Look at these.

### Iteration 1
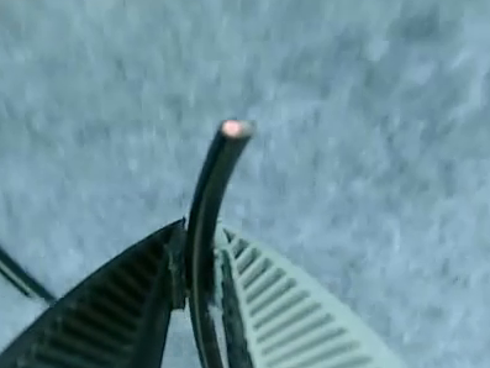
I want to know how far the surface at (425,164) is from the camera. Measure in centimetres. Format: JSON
{"value_cm": 15.2}

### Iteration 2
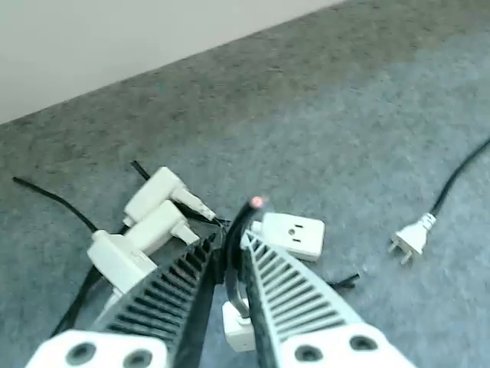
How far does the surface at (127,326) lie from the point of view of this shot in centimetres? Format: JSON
{"value_cm": 8.3}

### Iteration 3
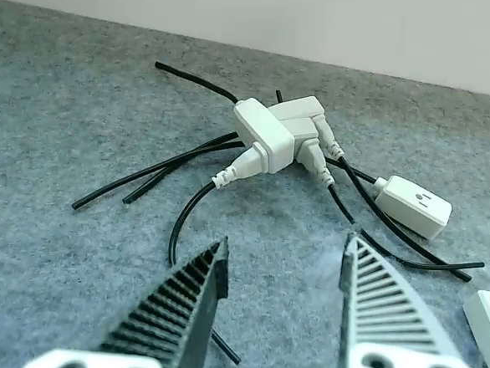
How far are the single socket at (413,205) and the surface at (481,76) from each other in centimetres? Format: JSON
{"value_cm": 29.3}
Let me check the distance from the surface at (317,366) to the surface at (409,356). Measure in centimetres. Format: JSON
{"value_cm": 12.8}
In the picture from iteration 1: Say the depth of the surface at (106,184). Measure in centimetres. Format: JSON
{"value_cm": 15.4}
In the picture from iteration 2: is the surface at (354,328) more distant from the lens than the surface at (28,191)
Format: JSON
{"value": false}
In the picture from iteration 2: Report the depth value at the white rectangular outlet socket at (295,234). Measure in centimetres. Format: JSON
{"value_cm": 25.9}
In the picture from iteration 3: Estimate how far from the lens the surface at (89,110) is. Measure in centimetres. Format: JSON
{"value_cm": 29.1}
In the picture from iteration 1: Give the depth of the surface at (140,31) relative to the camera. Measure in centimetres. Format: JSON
{"value_cm": 14.2}
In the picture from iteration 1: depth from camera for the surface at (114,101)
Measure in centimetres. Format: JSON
{"value_cm": 14.7}
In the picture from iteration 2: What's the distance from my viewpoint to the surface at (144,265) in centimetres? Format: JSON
{"value_cm": 24.1}
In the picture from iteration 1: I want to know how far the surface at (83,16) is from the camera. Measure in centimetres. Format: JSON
{"value_cm": 14.1}
